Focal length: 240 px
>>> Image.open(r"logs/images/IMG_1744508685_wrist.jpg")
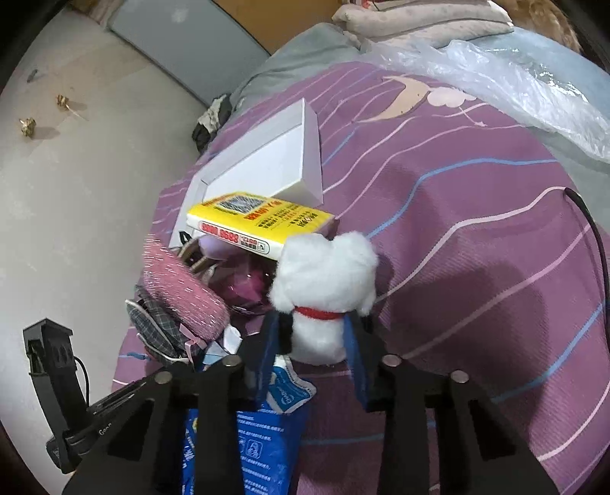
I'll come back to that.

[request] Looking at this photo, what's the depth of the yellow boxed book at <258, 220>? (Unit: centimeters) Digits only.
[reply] 15.7
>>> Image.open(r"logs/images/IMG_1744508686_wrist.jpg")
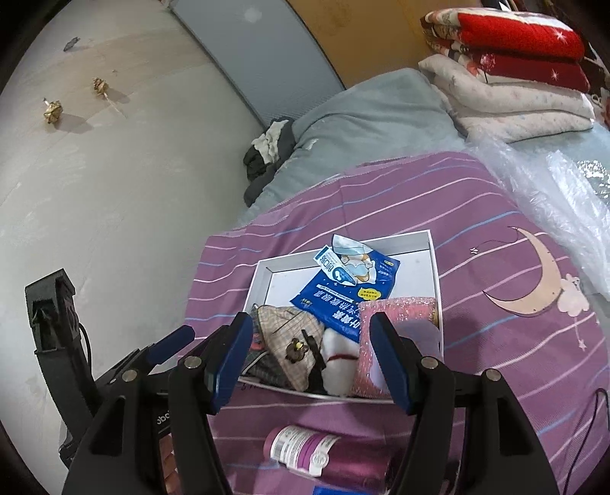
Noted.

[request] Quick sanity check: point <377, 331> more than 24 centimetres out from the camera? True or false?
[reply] False
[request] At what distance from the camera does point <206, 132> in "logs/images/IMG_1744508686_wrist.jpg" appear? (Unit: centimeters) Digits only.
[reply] 70.0
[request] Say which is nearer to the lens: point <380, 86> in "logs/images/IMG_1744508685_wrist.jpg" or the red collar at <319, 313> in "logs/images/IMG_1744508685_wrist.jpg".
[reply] red collar at <319, 313> in "logs/images/IMG_1744508685_wrist.jpg"
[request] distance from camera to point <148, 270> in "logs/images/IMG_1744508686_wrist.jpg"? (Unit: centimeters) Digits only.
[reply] 46.9
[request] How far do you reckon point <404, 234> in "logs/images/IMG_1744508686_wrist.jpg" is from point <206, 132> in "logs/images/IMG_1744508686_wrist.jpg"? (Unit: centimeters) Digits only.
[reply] 77.6
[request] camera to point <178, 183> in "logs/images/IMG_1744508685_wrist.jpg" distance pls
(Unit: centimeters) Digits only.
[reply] 53.4
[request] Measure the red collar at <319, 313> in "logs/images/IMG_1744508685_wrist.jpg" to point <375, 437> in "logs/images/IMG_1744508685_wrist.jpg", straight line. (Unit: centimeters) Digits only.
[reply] 8.1
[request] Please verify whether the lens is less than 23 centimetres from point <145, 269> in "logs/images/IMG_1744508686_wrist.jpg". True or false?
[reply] False
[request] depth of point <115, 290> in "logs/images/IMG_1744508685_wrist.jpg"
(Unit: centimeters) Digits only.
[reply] 44.1
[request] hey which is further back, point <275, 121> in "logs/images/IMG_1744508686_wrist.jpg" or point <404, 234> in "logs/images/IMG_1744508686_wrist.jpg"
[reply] point <275, 121> in "logs/images/IMG_1744508686_wrist.jpg"
